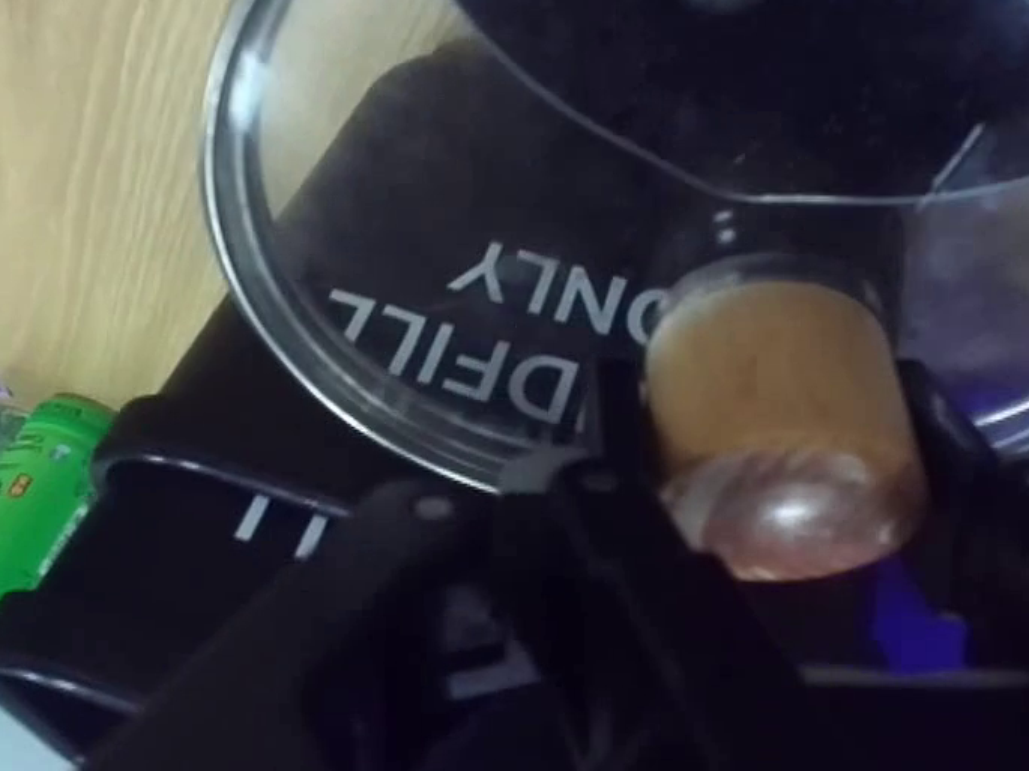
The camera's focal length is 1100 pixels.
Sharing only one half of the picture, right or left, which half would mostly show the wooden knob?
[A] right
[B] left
A
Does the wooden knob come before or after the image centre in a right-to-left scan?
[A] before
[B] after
A
